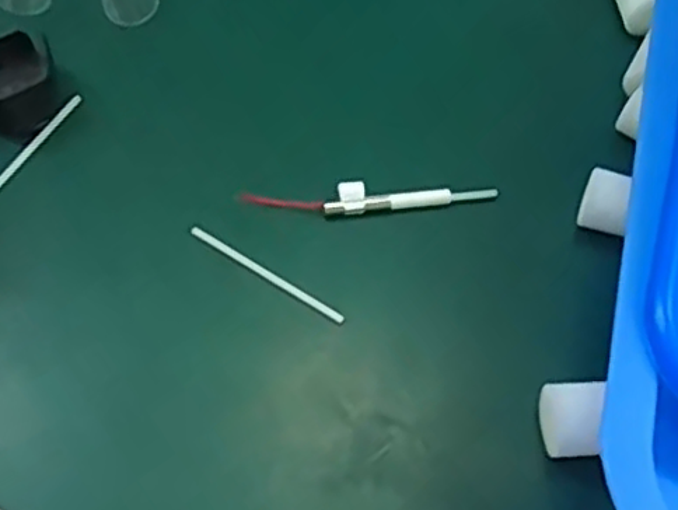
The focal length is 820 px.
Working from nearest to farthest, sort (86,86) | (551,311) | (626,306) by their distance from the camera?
(626,306) → (551,311) → (86,86)

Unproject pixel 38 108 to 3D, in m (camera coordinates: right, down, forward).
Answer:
(-0.107, -0.052, 0.301)

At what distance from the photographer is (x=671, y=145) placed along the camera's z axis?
22.8 cm

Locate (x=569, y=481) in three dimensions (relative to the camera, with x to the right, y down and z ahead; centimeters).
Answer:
(6.7, 6.6, 23.6)

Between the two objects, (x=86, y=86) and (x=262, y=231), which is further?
(x=86, y=86)

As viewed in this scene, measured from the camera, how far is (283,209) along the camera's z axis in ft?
0.943

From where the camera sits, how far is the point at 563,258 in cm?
28.2

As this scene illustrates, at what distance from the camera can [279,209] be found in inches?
11.34

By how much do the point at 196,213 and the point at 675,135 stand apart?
0.504 feet

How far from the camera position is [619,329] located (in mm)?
201

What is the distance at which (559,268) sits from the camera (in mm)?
281

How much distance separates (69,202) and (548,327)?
0.172 m

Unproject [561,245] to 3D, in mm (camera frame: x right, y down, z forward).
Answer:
(77, -3, 284)

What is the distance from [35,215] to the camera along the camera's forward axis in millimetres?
291

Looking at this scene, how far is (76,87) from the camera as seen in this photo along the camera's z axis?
0.313 meters

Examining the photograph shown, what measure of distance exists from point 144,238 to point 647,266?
165 mm

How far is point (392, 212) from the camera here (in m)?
0.288

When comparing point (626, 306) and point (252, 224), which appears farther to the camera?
point (252, 224)

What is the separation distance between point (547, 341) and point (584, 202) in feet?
0.166

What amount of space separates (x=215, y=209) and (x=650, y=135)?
0.143 meters

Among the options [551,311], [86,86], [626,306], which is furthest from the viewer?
[86,86]

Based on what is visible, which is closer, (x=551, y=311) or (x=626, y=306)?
(x=626, y=306)

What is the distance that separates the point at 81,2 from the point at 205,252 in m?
0.130
